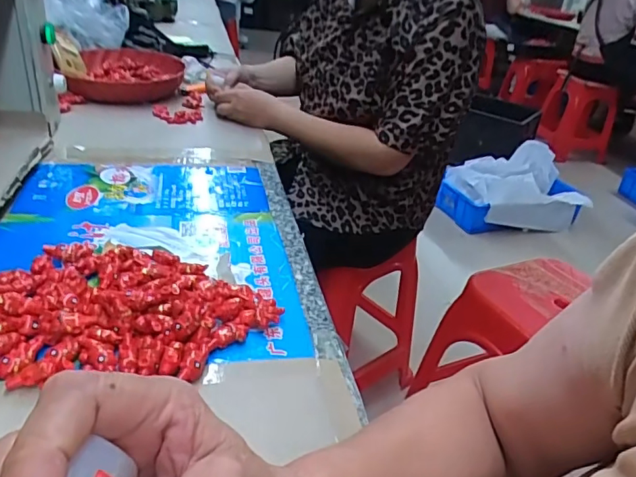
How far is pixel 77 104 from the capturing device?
87.6cm

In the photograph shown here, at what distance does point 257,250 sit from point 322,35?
2.085ft

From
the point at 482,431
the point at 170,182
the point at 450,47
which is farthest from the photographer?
the point at 450,47

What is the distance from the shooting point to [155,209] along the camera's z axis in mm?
597

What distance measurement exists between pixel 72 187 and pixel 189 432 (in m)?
0.526

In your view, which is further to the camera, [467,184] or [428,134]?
[467,184]

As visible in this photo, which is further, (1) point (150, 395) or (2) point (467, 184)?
(2) point (467, 184)

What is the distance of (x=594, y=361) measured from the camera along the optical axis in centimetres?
26.9

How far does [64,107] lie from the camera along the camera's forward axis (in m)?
0.856

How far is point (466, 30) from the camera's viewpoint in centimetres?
83.0

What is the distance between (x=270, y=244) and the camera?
55.2 centimetres

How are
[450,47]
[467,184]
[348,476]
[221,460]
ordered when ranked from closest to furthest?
1. [221,460]
2. [348,476]
3. [450,47]
4. [467,184]

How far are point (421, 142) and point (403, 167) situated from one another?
5.7 cm

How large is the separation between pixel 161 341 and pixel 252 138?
523mm

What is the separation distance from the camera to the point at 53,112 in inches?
30.73

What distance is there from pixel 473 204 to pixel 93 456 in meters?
2.106

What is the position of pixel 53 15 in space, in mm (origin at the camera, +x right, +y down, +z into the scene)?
(-523, -441, 1004)

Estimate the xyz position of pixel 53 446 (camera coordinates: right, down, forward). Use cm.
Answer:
(-7.4, 5.8, 14.3)

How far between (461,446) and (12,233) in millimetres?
474

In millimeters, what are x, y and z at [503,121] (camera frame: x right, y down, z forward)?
(952, -598, 2599)

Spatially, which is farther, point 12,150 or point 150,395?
point 12,150

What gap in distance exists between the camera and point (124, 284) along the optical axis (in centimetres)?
43.0

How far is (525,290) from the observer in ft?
3.338
